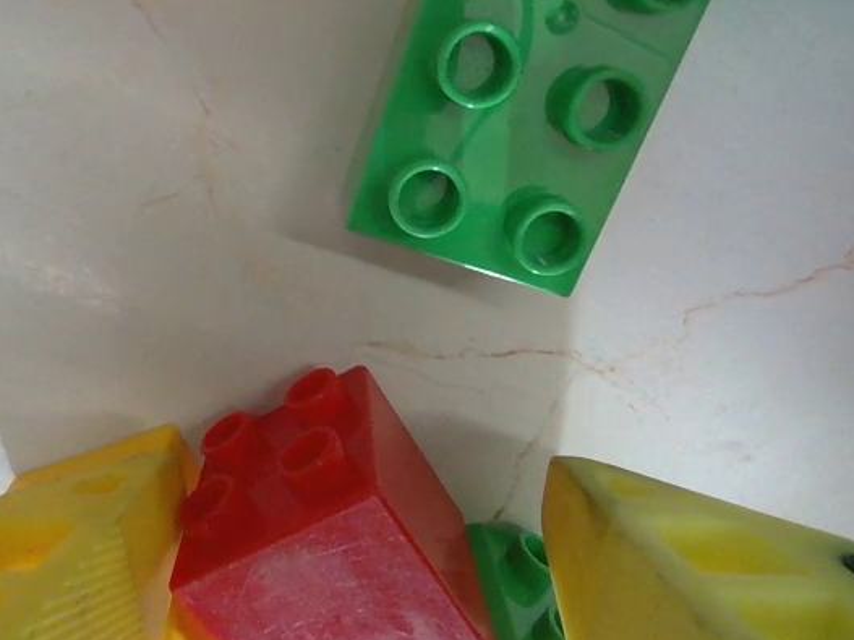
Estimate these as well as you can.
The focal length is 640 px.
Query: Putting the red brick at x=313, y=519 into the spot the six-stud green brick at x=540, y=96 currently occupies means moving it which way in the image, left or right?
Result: Right.
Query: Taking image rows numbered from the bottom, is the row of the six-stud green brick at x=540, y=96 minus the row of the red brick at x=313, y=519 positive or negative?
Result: Positive.
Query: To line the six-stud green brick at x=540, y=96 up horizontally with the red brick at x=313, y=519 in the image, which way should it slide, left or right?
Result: Left.
